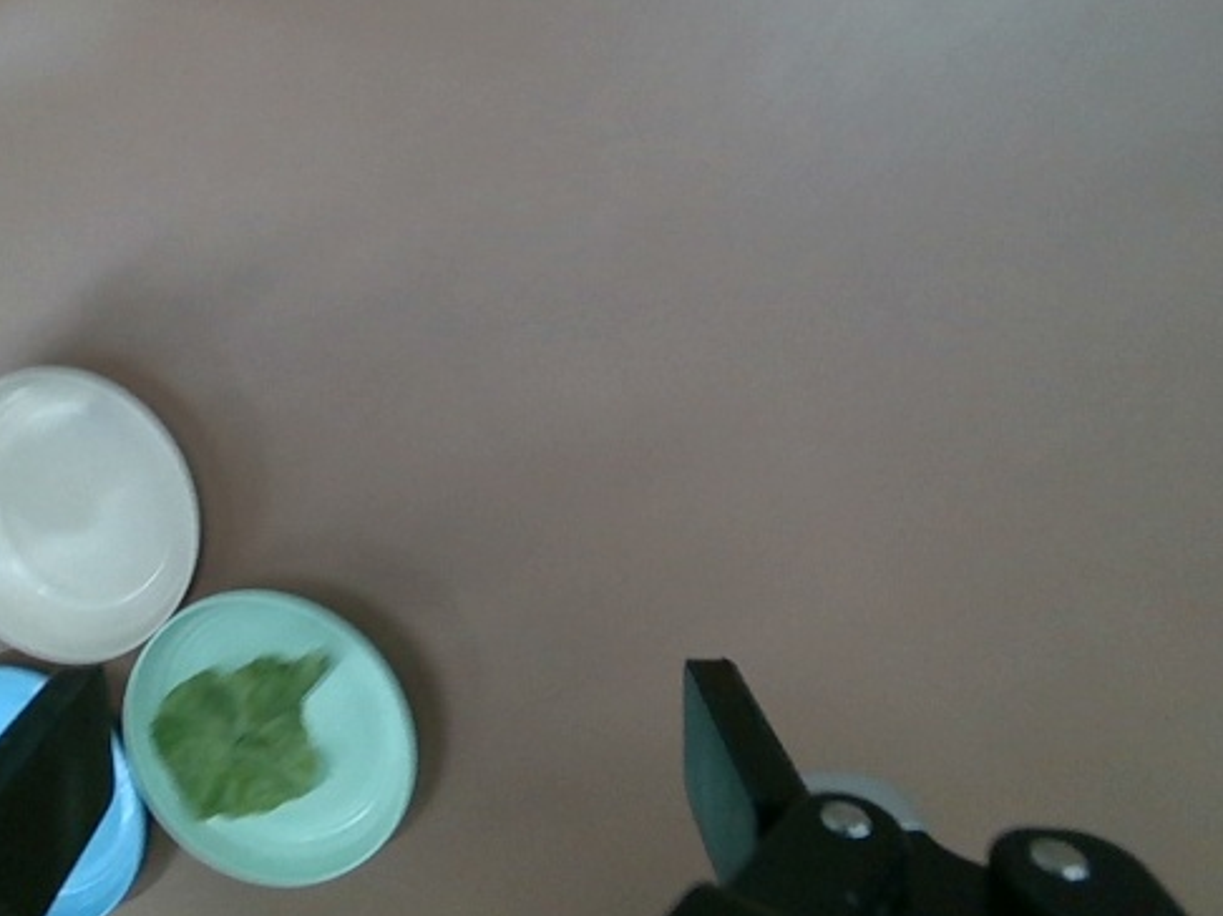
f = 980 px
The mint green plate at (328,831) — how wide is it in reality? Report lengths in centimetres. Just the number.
19.3
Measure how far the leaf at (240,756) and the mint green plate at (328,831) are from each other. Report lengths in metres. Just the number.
0.074
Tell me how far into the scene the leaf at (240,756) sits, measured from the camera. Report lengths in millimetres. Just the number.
629
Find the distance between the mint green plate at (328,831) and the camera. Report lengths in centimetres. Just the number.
62.3
